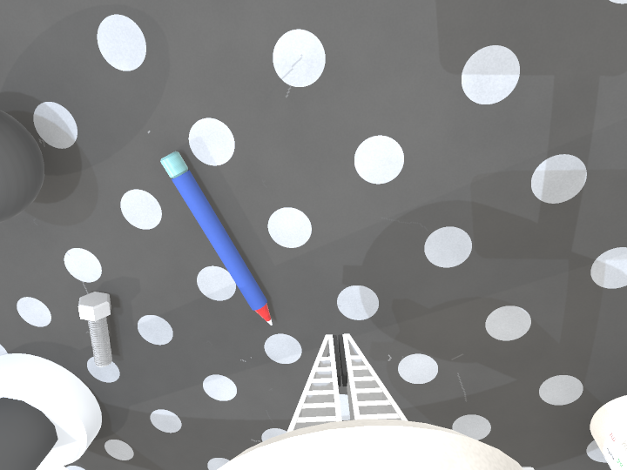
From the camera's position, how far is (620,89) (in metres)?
0.163

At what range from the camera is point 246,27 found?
171mm

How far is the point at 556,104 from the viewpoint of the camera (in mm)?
168

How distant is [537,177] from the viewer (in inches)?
7.14

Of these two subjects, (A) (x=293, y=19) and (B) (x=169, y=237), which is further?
(B) (x=169, y=237)

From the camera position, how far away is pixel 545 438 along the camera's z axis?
245 mm

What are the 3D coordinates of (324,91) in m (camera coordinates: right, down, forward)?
(0.005, -0.063, 0.178)

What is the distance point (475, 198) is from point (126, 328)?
21.5cm

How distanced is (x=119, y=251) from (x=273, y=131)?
11.3 cm

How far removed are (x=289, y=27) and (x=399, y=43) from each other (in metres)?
0.046

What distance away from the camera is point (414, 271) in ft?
0.686

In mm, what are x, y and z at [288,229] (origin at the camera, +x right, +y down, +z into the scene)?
(-13, -3, 208)

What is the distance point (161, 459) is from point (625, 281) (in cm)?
31.9

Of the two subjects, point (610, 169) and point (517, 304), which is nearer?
point (610, 169)

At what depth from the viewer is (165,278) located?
0.759 feet

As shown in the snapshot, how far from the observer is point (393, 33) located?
16.5 centimetres

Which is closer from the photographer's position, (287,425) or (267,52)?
(267,52)
